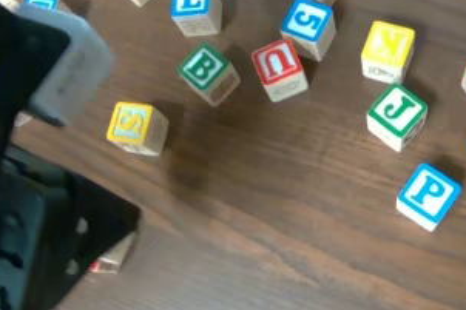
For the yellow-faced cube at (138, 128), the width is 4cm.
